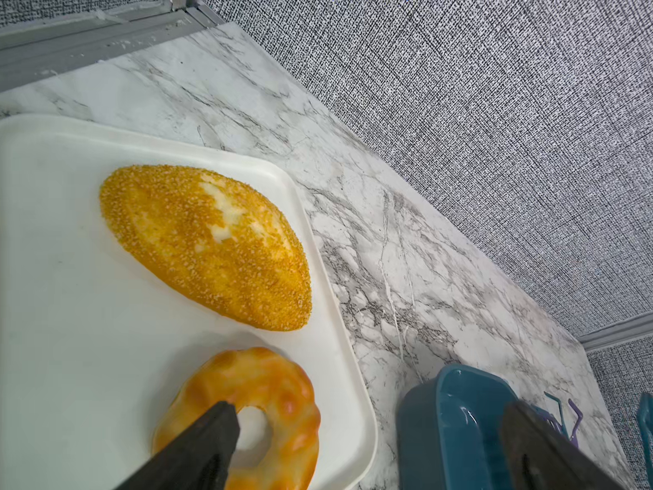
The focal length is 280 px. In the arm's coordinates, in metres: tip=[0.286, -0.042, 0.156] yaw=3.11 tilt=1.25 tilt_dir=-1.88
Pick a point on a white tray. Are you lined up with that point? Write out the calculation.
White tray: pixel (95, 341)
Where the gripper would land if it went straight down: (224, 454)
Gap right in the picture ≈ -0.092 m
Gap up in the picture ≈ 0.048 m
Picture right, in the arm's axes = (cos(yaw), sin(yaw)) = (cos(3.11), sin(3.11)) = (-1.000, 0.032)
Picture up, in the arm's axes = (-sin(yaw), cos(yaw)) = (-0.032, -1.000)
Move = gap right × picture right + gap up × picture up = -0.092 × (-1.000, 0.032) + 0.048 × (-0.032, -1.000) = (0.090, -0.051) m
Target = tip + move = (0.286, -0.042) + (0.090, -0.051) = (0.376, -0.093) m
Length of the move = √(0.090² + (-0.051)²) = 0.103 m
Lined up (within 0.02 m)? 0.103 ≥ 0.02, so no
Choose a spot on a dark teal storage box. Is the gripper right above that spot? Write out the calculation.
Dark teal storage box: pixel (437, 407)
Where the gripper would land if it went straight down: (224, 454)
Gap right in the picture ≈ 0.145 m
Gap up in the picture ≈ 0.035 m
Picture right, in the arm's axes = (cos(yaw), sin(yaw)) = (cos(3.11), sin(3.11)) = (-1.000, 0.032)
Picture up, in the arm's axes = (-sin(yaw), cos(yaw)) = (-0.032, -1.000)
Move = gap right × picture right + gap up × picture up = 0.145 × (-1.000, 0.032) + 0.035 × (-0.032, -1.000) = (-0.146, -0.030) m
Target = tip + move = (0.286, -0.042) + (-0.146, -0.030) = (0.140, -0.072) m
Length of the move = √((-0.146)² + (-0.030)²) = 0.149 m
Lined up (within 0.02 m)? 0.149 ≥ 0.02, so no
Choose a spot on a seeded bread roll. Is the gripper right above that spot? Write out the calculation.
Seeded bread roll: pixel (195, 225)
Where the gripper would land if it went straight down: (224, 454)
Gap right in the picture ≈ -0.071 m
Gap up in the picture ≈ 0.114 m
Picture right, in the arm's axes = (cos(yaw), sin(yaw)) = (cos(3.11), sin(3.11)) = (-1.000, 0.032)
Picture up, in the arm's axes = (-sin(yaw), cos(yaw)) = (-0.032, -1.000)
Move = gap right × picture right + gap up × picture up = -0.071 × (-1.000, 0.032) + 0.114 × (-0.032, -1.000) = (0.067, -0.116) m
Target = tip + move = (0.286, -0.042) + (0.067, -0.116) = (0.353, -0.158) m
Length of the move = √(0.067² + (-0.116)²) = 0.134 m
Lined up (within 0.02 m)? 0.134 ≥ 0.02, so no
